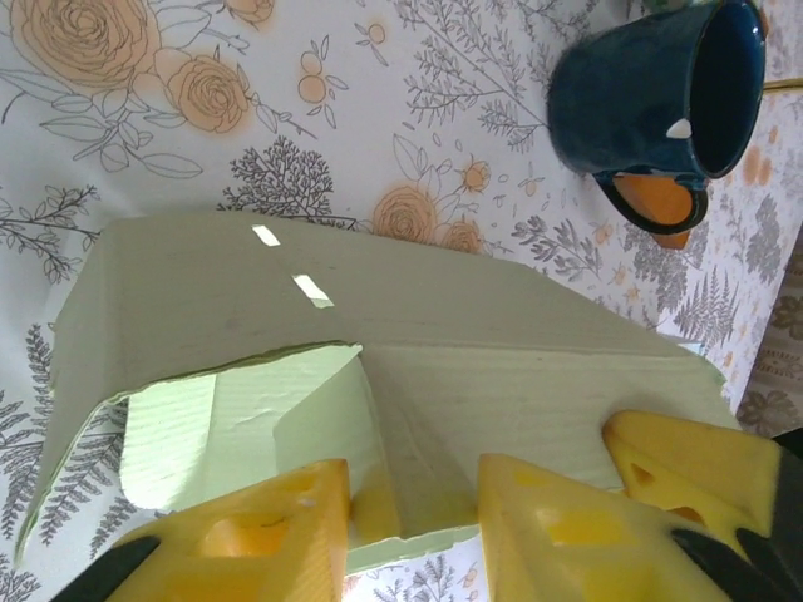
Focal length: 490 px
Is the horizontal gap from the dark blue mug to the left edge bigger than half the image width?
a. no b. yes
b
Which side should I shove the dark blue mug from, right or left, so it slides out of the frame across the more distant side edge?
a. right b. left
a
